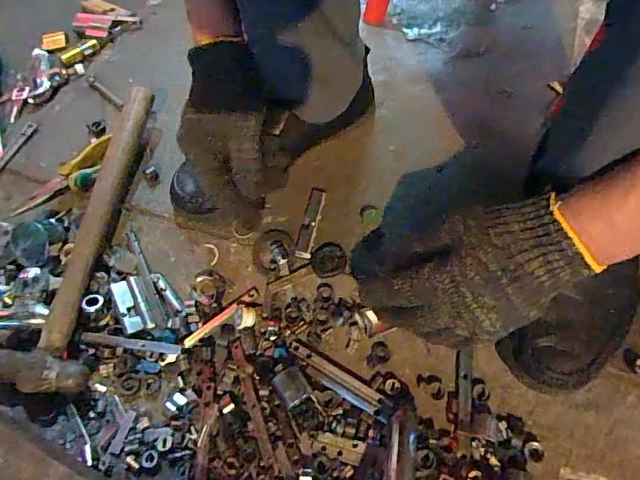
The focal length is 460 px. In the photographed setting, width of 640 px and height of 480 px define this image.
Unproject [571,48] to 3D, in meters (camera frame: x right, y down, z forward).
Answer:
(0.328, -0.251, 0.607)

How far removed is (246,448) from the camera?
390 millimetres

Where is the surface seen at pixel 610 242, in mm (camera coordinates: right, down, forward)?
(180, 1, 293)

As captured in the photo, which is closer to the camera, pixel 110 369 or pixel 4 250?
pixel 110 369

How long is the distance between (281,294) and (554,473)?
10.45 inches

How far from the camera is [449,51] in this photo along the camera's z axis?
603 mm

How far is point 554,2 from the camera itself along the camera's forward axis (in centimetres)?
65.6

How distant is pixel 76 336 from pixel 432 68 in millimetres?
505

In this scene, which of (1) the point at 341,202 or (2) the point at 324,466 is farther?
(1) the point at 341,202

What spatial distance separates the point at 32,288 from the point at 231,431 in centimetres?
23.5

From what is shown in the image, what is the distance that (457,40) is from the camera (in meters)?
0.615

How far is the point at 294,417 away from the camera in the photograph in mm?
404

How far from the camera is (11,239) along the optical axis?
0.486m

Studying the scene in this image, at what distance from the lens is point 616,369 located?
0.385 m

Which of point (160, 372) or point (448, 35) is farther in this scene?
point (448, 35)

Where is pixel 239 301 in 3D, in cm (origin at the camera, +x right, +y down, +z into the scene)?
(-7.7, 5.8, 44.4)

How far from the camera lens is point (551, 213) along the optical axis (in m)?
0.308

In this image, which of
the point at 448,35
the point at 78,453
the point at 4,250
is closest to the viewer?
the point at 78,453

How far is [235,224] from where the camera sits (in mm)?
468

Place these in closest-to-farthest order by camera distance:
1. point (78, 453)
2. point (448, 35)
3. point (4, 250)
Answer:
point (78, 453), point (4, 250), point (448, 35)

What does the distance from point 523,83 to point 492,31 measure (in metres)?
0.110

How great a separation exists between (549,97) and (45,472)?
24.59 inches

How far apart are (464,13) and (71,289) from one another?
608 millimetres
